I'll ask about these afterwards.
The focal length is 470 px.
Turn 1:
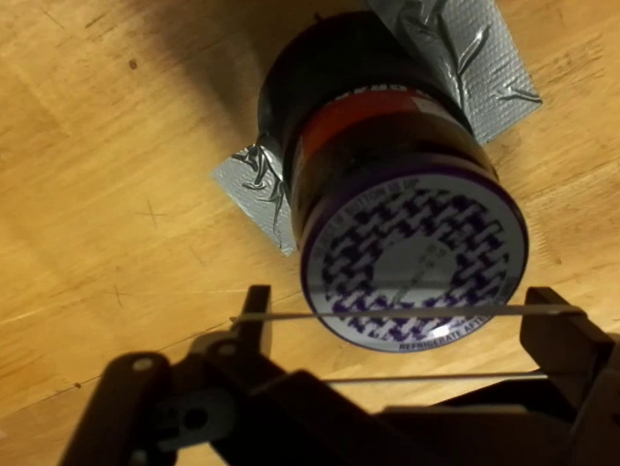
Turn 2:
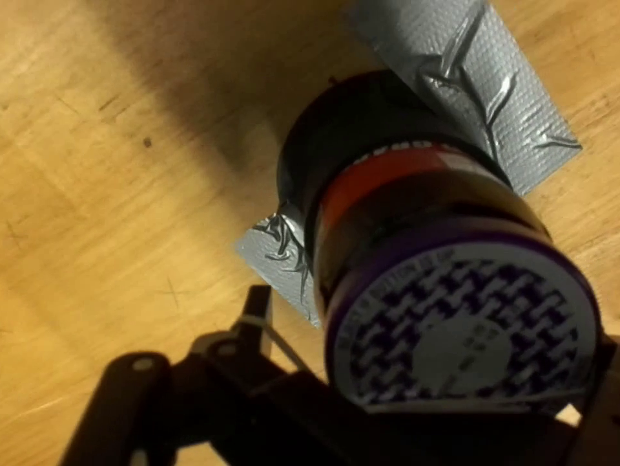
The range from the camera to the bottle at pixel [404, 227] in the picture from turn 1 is 13.8 cm.
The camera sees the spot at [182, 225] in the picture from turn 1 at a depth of 28.9 cm.
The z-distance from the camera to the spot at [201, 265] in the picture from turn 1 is 30.5 cm.
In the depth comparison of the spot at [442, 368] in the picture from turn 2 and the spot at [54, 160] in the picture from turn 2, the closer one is the spot at [442, 368] in the picture from turn 2.
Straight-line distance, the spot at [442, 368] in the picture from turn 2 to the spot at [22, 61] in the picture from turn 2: 22.2 cm.
